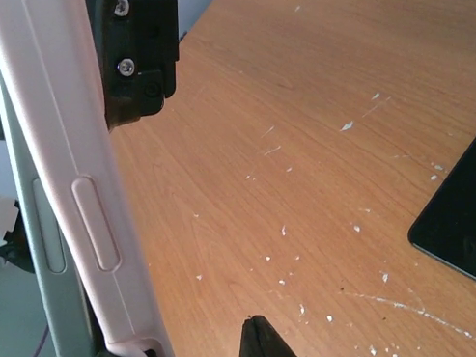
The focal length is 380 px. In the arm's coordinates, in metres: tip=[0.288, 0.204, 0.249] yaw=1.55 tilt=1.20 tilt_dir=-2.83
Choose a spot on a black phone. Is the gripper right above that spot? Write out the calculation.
Black phone: pixel (458, 230)
Spot straight below the gripper: (200, 328)
Error right in the picture: about 0.052 m
Error up in the picture: about 0.107 m
Picture right, in the arm's axes = (cos(yaw), sin(yaw)) = (cos(1.55), sin(1.55)) = (0.021, 1.000)
Picture up, in the arm's axes = (-sin(yaw), cos(yaw)) = (-1.000, 0.021)
Move = error right * picture right + error up * picture up = 0.052 * (0.021, 1.000) + 0.107 * (-1.000, 0.021) = (-0.106, 0.054) m
Target = tip + move = (0.288, 0.204) + (-0.106, 0.054) = (0.182, 0.258) m
Length of the move = sqrt((-0.106)^2 + 0.054^2) = 0.119 m
Lined up (within 0.02 m)? 0.119 >= 0.02, so no
